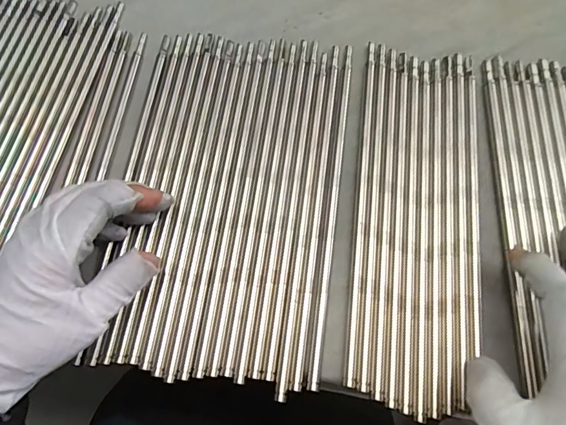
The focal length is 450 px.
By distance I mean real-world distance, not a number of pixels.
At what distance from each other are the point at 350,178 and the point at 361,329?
0.097 m

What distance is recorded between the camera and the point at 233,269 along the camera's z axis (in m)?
0.276

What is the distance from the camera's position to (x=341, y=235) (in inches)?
11.14

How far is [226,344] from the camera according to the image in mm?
260

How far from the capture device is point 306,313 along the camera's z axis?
0.266m

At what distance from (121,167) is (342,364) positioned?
0.192 metres

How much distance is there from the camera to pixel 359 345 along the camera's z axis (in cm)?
25.9

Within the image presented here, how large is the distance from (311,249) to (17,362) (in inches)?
6.56

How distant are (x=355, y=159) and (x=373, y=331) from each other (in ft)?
0.368

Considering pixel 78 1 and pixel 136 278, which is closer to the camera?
pixel 136 278

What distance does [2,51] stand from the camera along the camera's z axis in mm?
400

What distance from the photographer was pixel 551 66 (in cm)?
32.3

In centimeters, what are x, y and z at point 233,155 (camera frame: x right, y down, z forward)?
(-3.3, -3.9, 30.4)

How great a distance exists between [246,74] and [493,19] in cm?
19.4

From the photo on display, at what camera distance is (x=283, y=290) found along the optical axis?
0.886 ft

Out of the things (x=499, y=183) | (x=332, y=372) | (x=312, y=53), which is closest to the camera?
(x=332, y=372)

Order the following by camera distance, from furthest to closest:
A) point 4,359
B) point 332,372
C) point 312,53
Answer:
point 312,53, point 332,372, point 4,359

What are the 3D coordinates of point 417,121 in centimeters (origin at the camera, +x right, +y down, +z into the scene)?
(9.3, -6.3, 30.8)

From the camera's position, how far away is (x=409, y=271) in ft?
0.892

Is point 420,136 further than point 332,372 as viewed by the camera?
Yes

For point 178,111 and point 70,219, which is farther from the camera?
point 178,111

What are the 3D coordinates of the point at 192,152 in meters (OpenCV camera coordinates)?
(-0.062, -0.041, 0.305)

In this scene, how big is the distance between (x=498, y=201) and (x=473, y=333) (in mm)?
87
